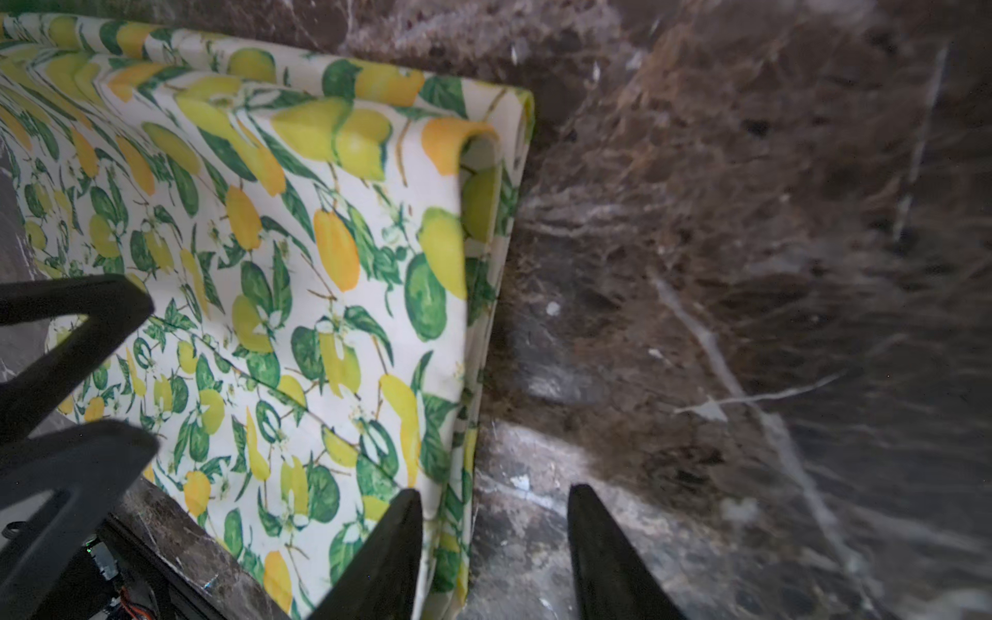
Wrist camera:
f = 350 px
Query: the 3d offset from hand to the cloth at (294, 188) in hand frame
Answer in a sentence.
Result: The hand-frame displacement from the fingertips to the cloth is 0.059 meters to the left, 0.071 meters up and 0.047 meters forward.
